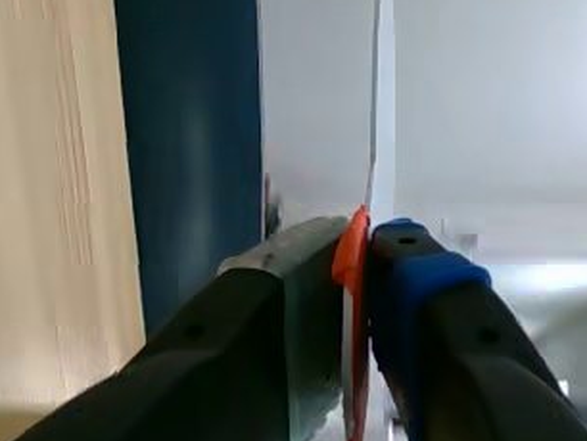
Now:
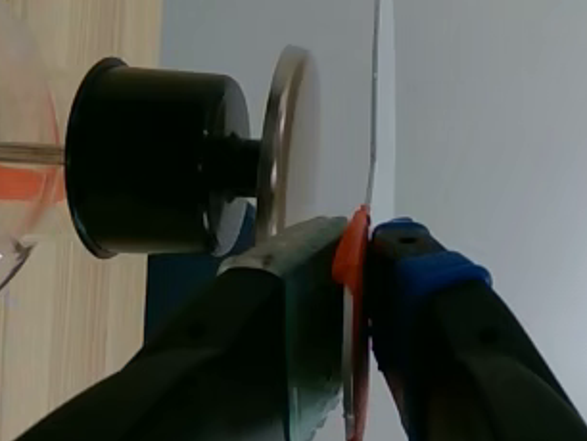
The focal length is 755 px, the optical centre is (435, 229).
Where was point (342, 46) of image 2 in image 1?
out of view
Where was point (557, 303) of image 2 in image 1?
[563, 27]
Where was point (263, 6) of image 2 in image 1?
out of view
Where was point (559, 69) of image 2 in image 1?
out of view
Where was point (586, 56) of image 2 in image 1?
out of view
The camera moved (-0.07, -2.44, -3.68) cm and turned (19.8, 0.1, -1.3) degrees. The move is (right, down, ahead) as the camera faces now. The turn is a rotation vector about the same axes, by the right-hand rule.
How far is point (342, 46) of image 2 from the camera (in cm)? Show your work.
Match in image 1: out of view, so can't triangulate
Estimated depth ~ 109.2 cm
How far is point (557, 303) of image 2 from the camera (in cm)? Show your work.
Match in image 1: (563, 27)
Lens distortion: small
Without the rotation = (563, 27) rotated by (-19.8, -0.1, 1.3) degrees = (559, 296)
Shift in y = 296 - 303 = -7 px, too small to triangulate
Estimated depth ~ 167.6 cm
